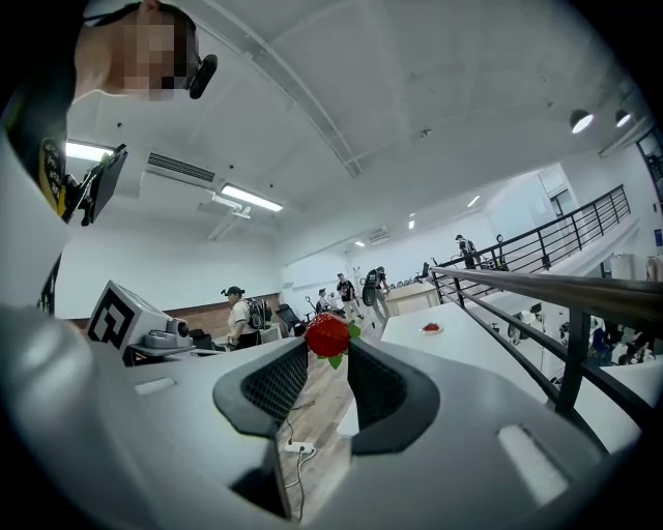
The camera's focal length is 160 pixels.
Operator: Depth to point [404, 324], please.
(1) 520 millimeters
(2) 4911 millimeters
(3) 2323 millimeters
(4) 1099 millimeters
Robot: 4
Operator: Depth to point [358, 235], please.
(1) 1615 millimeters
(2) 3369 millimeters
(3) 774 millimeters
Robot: 2
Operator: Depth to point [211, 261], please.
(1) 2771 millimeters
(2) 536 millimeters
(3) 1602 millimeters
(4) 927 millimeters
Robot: 1
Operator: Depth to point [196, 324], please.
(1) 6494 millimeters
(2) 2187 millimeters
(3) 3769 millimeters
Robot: 2
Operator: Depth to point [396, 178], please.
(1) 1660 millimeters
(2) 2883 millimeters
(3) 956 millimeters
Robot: 2
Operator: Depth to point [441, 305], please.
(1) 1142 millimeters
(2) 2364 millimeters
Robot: 1
